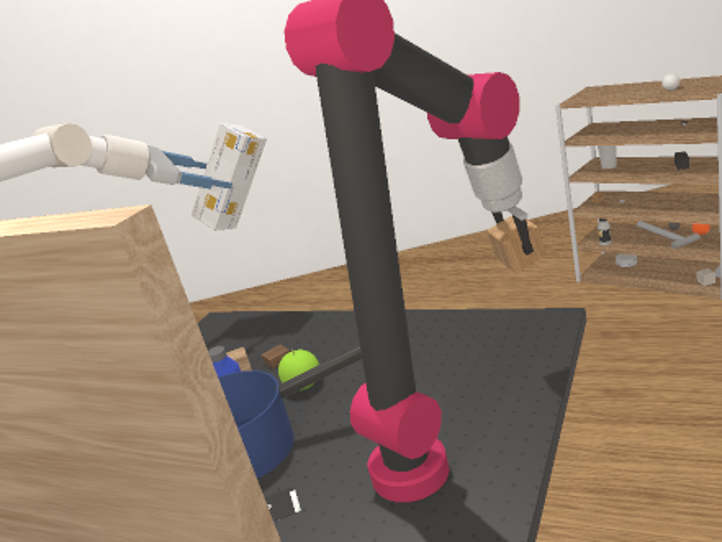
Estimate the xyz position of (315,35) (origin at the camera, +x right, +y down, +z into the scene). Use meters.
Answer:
(-0.048, -0.246, 0.698)

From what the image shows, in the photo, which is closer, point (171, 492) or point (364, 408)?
point (171, 492)

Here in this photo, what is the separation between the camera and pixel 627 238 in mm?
2742

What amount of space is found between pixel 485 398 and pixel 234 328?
65.7 cm

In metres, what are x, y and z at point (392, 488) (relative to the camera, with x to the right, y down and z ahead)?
(0.041, 0.285, 0.870)

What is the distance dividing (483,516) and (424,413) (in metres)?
0.144

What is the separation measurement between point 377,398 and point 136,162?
2.219ft

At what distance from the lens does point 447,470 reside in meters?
0.900

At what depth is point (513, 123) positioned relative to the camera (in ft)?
2.854

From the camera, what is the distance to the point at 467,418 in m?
1.007

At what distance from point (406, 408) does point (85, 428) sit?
22.56 inches

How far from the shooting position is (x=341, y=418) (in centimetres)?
108.4

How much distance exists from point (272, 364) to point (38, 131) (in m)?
0.587

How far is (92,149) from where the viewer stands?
1.179 metres

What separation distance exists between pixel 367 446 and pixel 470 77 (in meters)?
0.547

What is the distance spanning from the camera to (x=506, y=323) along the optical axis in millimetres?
1230

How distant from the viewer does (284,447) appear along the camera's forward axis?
1.023 m

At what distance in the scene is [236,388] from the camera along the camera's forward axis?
43.97 inches

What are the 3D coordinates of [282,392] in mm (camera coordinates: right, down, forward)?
(-121, 188, 1031)
